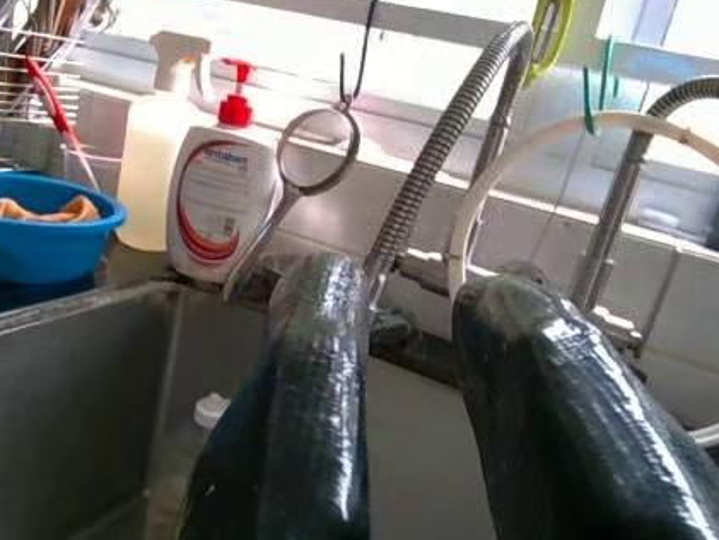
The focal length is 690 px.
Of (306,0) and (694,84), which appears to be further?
(306,0)

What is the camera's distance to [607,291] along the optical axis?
0.487 metres

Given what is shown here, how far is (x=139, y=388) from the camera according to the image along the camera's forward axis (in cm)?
57.6

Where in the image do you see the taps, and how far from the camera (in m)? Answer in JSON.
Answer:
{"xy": [422, 171], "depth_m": 0.361}

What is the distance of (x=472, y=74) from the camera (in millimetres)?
371

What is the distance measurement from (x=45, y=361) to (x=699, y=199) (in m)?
0.505

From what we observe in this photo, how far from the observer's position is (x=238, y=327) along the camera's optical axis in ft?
1.884

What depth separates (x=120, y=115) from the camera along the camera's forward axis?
64.2 cm

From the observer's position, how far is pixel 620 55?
1.673ft

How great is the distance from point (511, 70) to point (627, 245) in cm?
14.4

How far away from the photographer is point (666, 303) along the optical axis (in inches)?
19.47

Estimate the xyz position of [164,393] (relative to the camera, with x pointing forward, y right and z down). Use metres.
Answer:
(0.608, -0.175, 0.112)

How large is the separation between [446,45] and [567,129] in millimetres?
159

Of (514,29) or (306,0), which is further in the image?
(306,0)

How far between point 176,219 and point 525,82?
0.989 ft

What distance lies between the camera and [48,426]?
482 millimetres

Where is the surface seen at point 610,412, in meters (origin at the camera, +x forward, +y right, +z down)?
(0.063, 0.023, 0.013)

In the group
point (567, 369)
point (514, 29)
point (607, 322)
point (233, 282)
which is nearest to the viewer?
point (567, 369)
